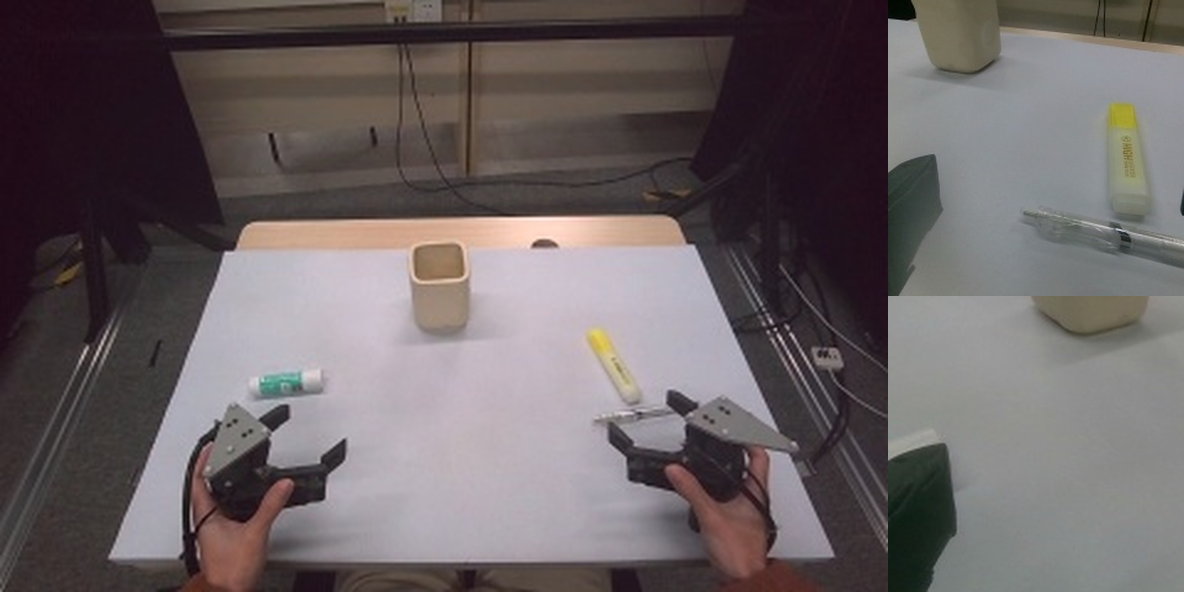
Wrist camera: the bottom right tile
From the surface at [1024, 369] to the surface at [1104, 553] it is 15.2 cm.
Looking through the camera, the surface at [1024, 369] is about 29.0 cm away.
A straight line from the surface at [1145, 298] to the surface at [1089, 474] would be 18.2 cm long.
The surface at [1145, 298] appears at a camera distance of 32.4 cm.
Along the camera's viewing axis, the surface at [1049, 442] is 23.4 cm out.
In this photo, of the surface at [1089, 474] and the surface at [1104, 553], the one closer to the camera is the surface at [1104, 553].
